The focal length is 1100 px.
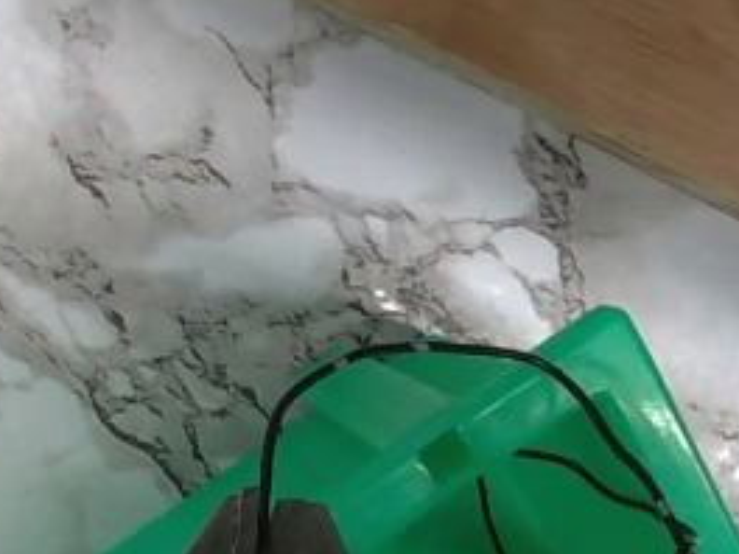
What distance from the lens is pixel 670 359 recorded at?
259 millimetres

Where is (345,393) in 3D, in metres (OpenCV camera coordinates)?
(-0.005, 0.025, 0.229)

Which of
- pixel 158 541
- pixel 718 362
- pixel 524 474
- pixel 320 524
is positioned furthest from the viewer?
pixel 718 362

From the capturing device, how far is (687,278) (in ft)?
0.847

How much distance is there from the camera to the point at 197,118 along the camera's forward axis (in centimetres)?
22.4

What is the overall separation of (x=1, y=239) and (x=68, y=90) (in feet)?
0.105

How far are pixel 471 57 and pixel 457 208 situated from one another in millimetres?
33

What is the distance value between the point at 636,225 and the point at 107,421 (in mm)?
126

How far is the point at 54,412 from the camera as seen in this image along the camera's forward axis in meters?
0.219

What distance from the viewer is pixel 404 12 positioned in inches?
8.75

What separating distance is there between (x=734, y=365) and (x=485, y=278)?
0.222ft

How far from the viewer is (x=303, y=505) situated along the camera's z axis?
0.139 meters

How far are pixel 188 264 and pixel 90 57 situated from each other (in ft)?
0.146

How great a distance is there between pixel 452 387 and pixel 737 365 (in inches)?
3.33

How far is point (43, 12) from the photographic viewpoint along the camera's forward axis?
21.5 centimetres

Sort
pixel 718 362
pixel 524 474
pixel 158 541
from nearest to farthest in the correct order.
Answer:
pixel 158 541 → pixel 524 474 → pixel 718 362

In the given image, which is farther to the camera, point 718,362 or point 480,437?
point 718,362

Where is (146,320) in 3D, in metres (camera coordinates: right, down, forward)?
(-0.046, 0.009, 0.223)

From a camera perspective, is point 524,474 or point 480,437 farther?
point 524,474

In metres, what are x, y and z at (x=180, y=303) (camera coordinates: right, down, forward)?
(-0.039, 0.006, 0.225)

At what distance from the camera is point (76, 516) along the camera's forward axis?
22.2cm

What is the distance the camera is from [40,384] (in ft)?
0.716
